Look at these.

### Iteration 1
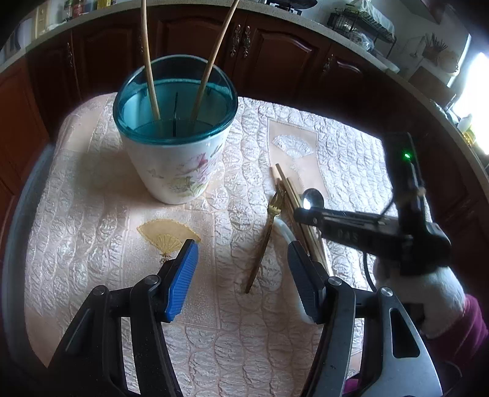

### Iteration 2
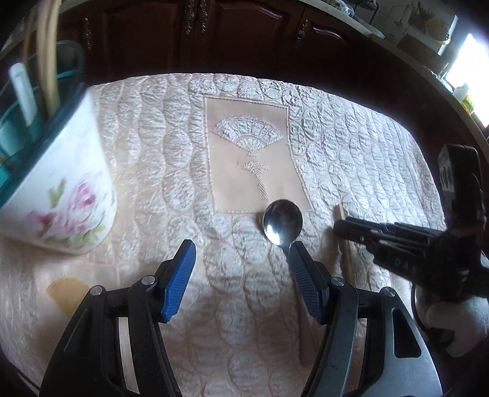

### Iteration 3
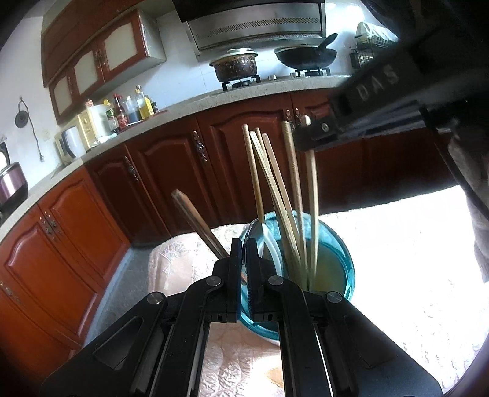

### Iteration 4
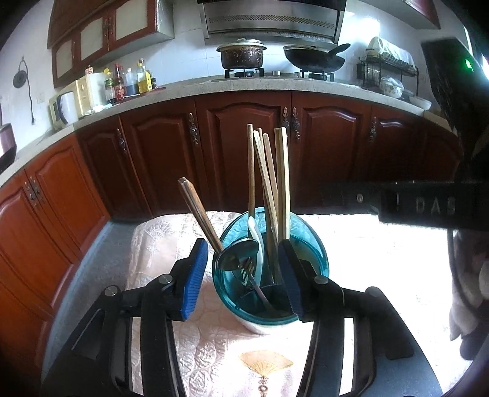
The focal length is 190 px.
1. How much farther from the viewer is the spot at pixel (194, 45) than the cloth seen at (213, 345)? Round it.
73 cm.
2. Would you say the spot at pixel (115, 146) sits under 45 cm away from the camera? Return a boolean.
False
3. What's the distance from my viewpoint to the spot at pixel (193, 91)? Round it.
65 cm.
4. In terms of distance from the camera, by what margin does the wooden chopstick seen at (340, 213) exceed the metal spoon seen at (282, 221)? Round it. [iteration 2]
3 cm.
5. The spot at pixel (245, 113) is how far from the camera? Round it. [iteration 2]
20 cm.
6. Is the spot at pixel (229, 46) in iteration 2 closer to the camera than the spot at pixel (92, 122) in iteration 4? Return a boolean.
True
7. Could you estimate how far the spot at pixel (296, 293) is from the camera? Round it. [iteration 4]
7 cm.
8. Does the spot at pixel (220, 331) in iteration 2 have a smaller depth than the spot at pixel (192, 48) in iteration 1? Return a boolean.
True
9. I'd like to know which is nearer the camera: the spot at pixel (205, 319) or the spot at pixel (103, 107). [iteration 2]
The spot at pixel (205, 319).
